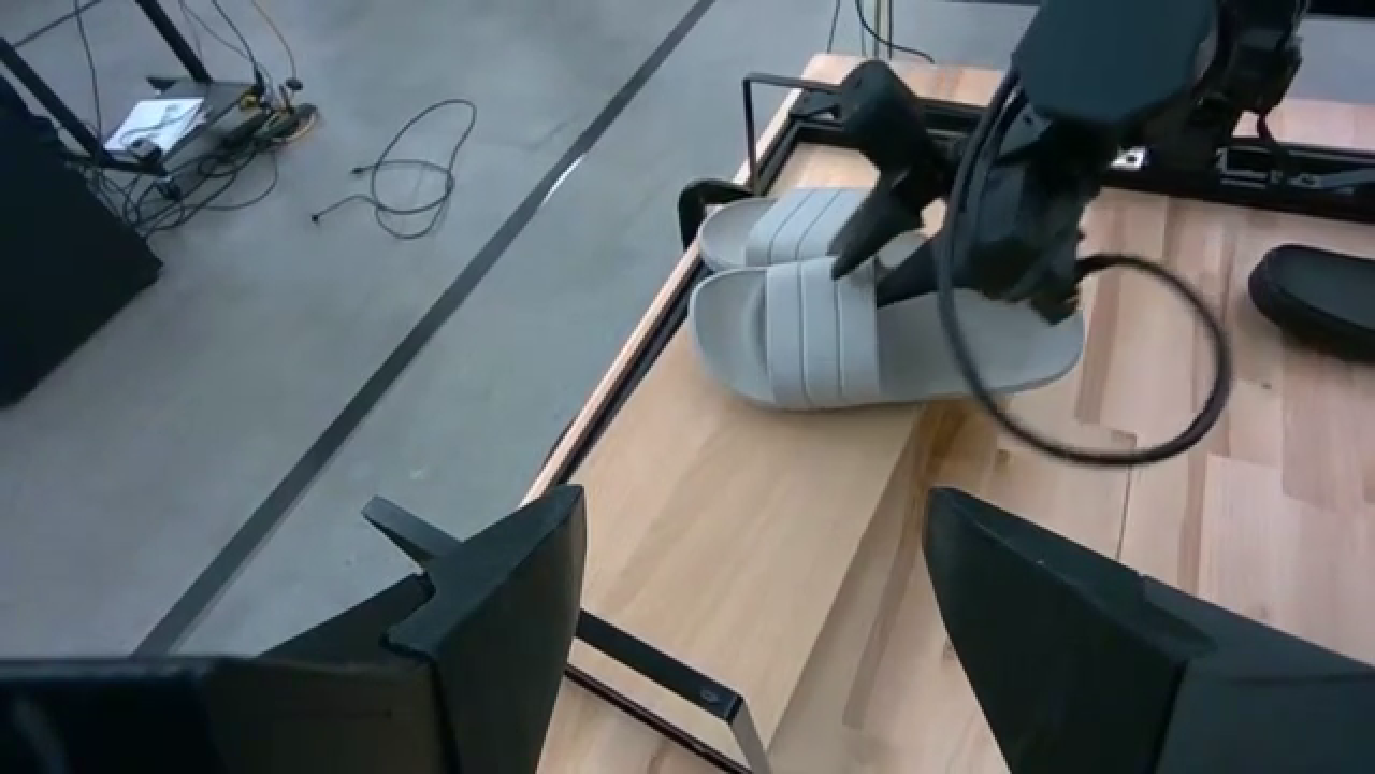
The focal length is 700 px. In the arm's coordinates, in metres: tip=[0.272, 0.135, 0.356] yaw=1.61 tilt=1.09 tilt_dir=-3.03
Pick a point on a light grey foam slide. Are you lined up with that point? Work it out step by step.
Light grey foam slide: at (804, 347)
Where the gripper would land if lowered straight down: below the picture
Error right in the picture ≈ 0.028 m
Error up in the picture ≈ 0.276 m
Picture right, in the arm's axes = (cos(yaw), sin(yaw)) = (cos(1.61), sin(1.61)) = (-0.039, 0.999)
Picture up, in the arm's axes = (-sin(yaw), cos(yaw)) = (-0.999, -0.039)
Move = error right × picture right + error up × picture up = 0.028 × (-0.039, 0.999) + 0.276 × (-0.999, -0.039) = (-0.277, 0.017) m
Target = tip + move = (0.272, 0.135) + (-0.277, 0.017) = (-0.005, 0.152) m
Distance to move = √((-0.277)² + 0.017²) = 0.278 m
Lined up (within 0.02 m)? 0.278 ≥ 0.02, so no
